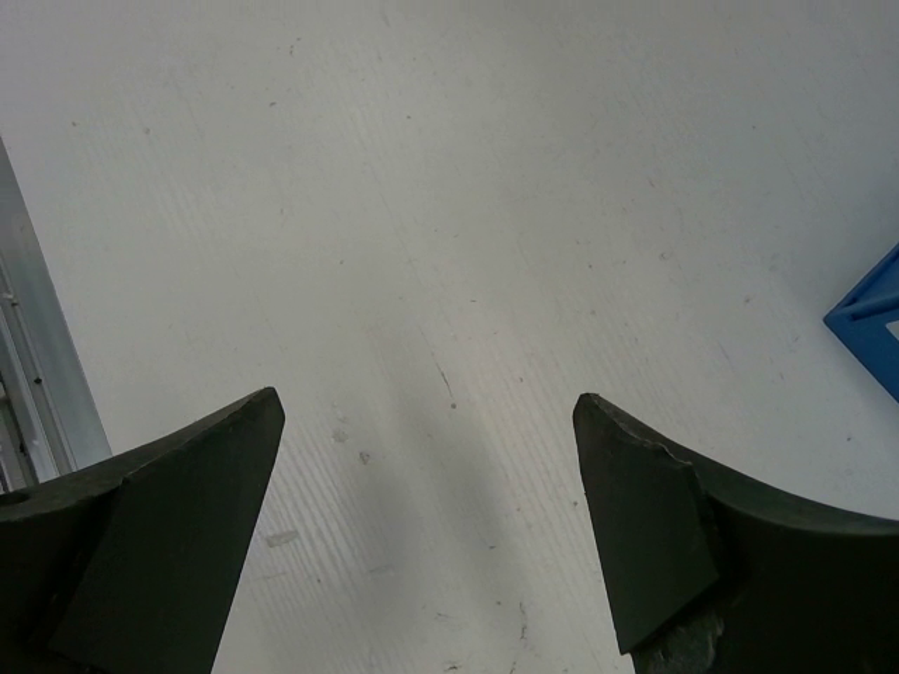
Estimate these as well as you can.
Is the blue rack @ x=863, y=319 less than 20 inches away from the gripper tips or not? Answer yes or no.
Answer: Yes.
